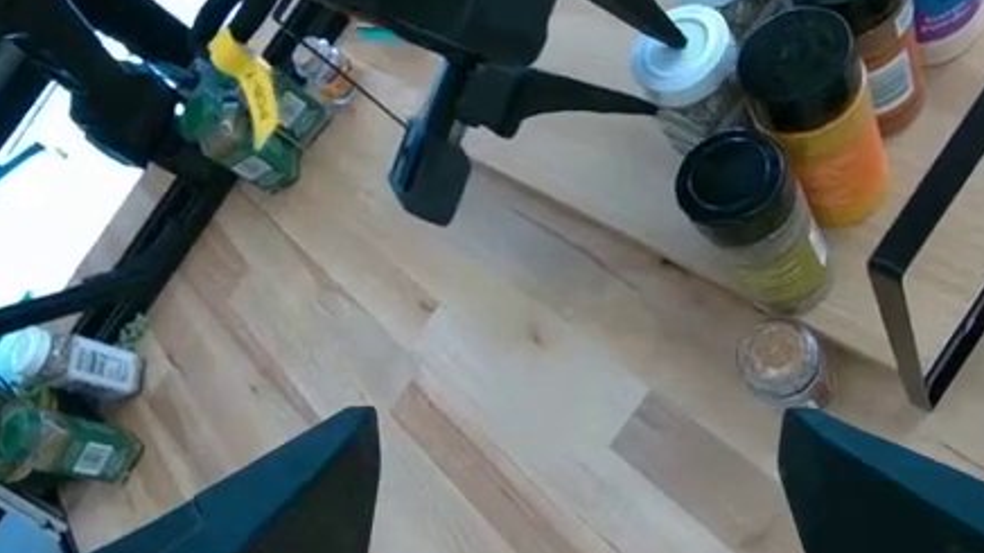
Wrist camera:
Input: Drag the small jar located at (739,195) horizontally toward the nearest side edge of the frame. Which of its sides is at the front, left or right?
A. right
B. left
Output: A
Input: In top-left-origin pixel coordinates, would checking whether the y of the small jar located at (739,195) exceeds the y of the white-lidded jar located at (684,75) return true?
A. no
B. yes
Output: B
